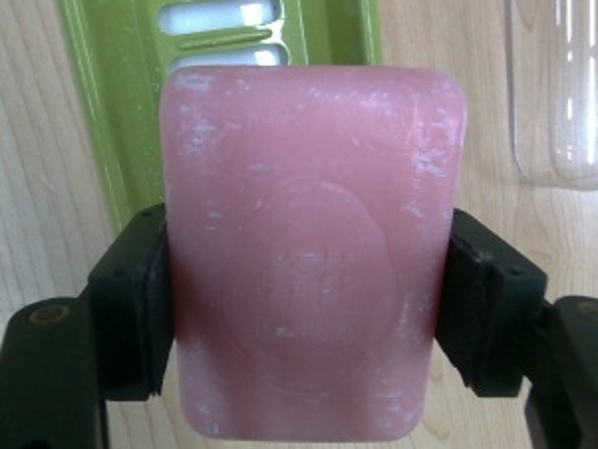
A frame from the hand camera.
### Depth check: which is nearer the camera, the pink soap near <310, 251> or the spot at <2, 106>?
The pink soap near <310, 251>.

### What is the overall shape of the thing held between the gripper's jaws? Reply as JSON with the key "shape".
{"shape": "rounded rectangle"}

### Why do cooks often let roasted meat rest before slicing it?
Resting helps the meat keep more of its juices when it is cut.

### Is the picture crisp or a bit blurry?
A bit blurry

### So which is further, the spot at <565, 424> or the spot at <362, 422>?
The spot at <362, 422>.

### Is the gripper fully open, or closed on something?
Closed on something

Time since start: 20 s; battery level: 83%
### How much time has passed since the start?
20 s

